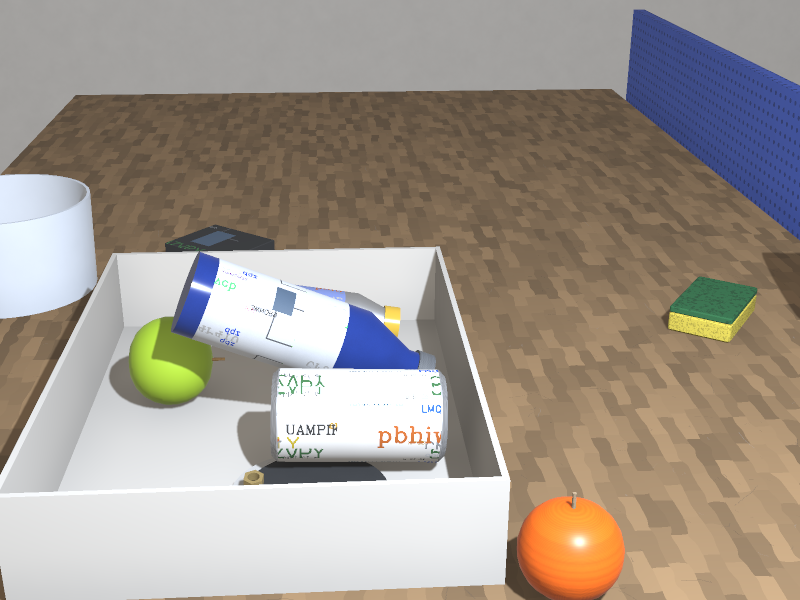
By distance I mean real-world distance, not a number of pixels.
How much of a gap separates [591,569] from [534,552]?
0.111 feet

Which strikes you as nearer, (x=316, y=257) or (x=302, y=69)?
(x=316, y=257)

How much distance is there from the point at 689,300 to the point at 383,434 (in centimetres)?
40.7

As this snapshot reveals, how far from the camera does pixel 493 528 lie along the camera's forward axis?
64.2 centimetres

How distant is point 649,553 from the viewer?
0.688 m

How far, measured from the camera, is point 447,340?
0.911 meters

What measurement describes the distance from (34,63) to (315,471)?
3.124 metres

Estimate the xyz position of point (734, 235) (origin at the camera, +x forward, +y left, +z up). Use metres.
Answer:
(1.255, -0.392, 0.076)

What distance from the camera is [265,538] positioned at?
63.3 centimetres

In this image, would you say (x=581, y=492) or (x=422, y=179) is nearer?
(x=581, y=492)

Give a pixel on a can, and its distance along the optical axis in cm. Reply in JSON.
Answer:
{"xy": [358, 415], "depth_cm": 73.2}

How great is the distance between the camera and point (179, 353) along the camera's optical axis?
82.5 centimetres

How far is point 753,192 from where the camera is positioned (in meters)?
1.450

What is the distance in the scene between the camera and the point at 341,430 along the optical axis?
2.400 feet

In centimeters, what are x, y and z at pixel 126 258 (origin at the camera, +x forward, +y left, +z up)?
(97.6, 24.9, 3.8)

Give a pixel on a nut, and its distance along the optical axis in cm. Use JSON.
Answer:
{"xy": [253, 476], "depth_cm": 74.0}

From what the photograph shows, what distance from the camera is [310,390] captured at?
736 millimetres

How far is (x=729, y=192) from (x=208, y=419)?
0.851 m

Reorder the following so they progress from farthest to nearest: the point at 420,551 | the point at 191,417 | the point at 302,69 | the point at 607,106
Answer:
the point at 302,69
the point at 607,106
the point at 191,417
the point at 420,551
